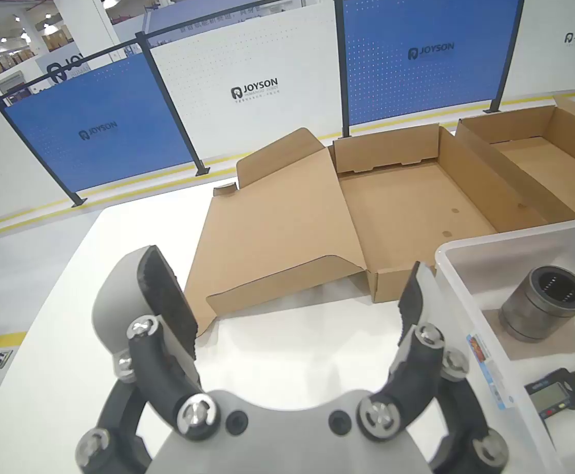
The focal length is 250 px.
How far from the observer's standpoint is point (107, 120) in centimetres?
219.3

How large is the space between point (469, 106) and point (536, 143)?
251.0 centimetres

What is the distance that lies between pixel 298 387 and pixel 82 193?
11.389ft

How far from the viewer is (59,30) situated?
2595 millimetres

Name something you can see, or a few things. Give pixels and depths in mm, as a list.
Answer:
- cylinder [544,301]: 199 mm

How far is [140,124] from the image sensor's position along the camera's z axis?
88.52 inches

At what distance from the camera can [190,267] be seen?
41.7cm

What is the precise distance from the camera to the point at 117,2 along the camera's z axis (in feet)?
8.053

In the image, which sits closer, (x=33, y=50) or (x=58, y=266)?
(x=58, y=266)

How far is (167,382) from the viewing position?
0.068 meters

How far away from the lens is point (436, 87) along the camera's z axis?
7.276 feet

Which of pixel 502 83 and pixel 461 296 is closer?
pixel 461 296

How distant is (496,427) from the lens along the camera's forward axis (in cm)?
19.2

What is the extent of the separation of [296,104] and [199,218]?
2.109 metres

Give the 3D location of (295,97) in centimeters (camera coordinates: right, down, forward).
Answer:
(7.1, -123.6, 221.4)

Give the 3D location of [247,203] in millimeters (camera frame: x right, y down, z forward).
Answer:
(-77, -65, 482)

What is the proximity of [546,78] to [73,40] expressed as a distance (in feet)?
15.687
